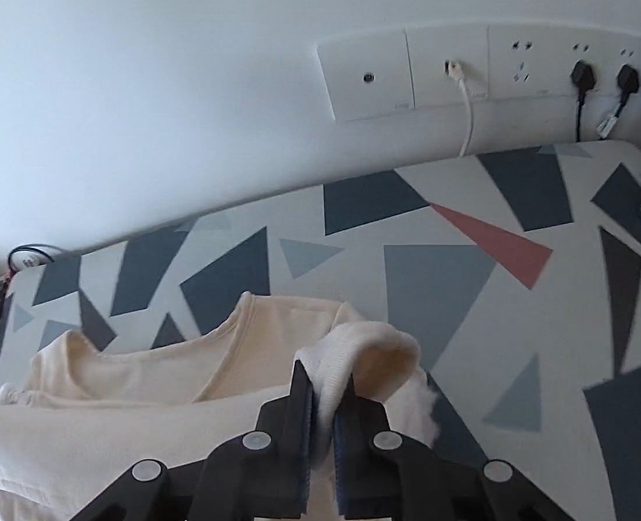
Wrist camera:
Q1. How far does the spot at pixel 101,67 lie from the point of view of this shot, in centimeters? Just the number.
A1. 27.5

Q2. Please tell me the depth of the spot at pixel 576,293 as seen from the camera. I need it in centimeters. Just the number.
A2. 24.8

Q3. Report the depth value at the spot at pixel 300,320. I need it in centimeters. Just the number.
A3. 28.2

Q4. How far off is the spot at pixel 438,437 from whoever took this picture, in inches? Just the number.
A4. 8.5

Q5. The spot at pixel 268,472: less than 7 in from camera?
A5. Yes

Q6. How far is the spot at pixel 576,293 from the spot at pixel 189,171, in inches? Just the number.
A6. 16.4

